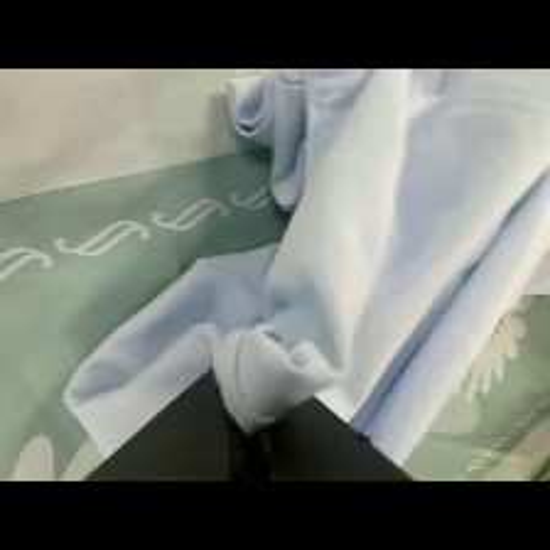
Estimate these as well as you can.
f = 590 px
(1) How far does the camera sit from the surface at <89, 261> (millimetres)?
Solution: 190 mm
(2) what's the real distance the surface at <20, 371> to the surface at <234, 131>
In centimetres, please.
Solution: 11.2 cm
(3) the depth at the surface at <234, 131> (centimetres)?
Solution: 21.9 cm
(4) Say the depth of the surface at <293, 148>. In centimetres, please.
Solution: 22.6 cm
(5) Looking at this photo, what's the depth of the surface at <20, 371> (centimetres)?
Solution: 18.1 cm
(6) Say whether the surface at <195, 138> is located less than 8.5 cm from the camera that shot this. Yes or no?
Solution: no
